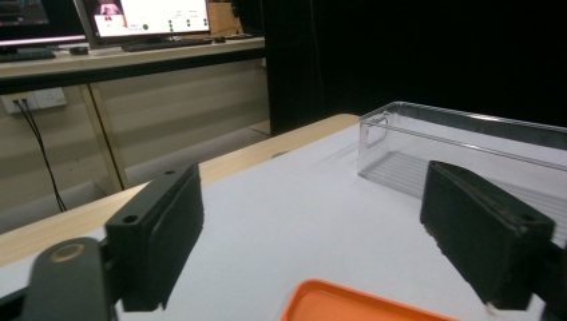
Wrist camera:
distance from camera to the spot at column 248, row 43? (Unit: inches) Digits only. 51.7
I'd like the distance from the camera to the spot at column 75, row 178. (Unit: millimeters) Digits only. 1185
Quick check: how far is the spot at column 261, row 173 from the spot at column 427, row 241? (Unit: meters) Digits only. 0.200
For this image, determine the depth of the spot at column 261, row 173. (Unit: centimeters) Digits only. 36.8
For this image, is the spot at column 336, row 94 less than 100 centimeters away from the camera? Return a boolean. False
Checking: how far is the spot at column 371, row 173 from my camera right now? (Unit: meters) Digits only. 0.340
